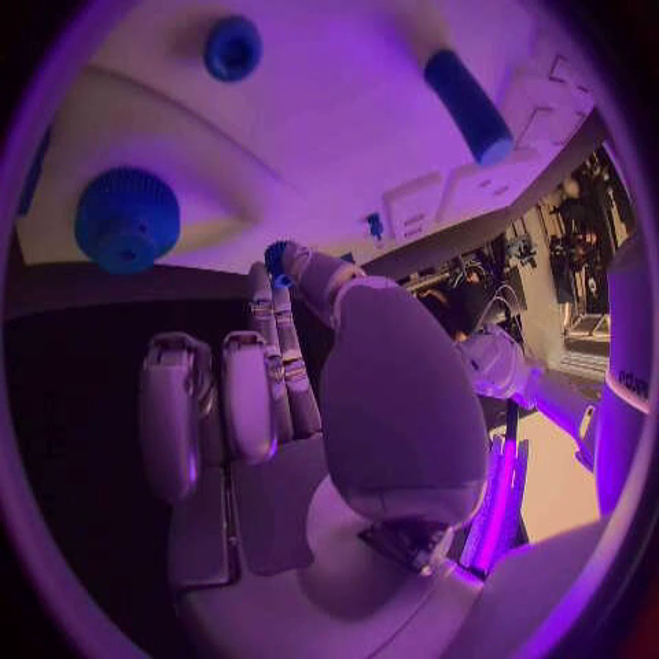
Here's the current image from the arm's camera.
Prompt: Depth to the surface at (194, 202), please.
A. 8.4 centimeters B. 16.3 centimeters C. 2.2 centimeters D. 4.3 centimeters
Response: A.

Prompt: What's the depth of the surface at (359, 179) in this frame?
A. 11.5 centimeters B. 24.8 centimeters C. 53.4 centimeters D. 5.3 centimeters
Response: A.

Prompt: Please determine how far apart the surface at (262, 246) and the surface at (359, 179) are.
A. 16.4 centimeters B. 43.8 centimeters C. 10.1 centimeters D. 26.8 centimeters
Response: C.

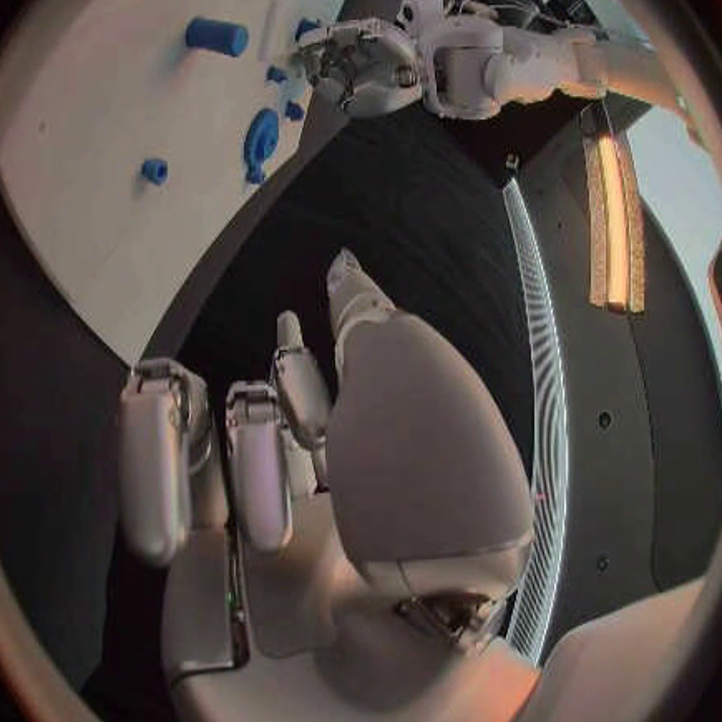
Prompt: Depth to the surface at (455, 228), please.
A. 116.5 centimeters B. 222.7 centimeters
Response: A.

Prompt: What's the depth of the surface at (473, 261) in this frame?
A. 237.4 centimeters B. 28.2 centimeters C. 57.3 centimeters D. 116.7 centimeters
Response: D.

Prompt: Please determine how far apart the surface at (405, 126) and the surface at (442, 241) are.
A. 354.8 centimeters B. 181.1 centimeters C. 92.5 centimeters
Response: C.

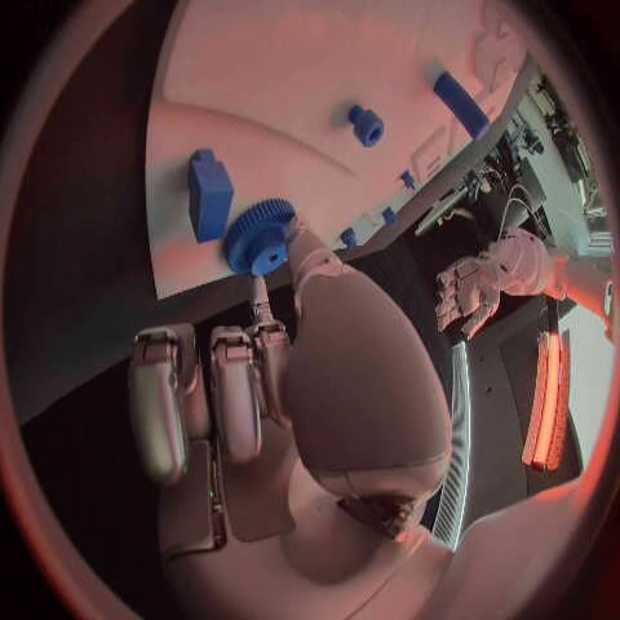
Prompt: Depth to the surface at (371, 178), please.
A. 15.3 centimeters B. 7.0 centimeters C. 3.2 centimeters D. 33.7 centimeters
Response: A.

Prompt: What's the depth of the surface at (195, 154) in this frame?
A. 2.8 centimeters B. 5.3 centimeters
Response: B.

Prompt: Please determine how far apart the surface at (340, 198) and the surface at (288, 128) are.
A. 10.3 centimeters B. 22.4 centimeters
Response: A.

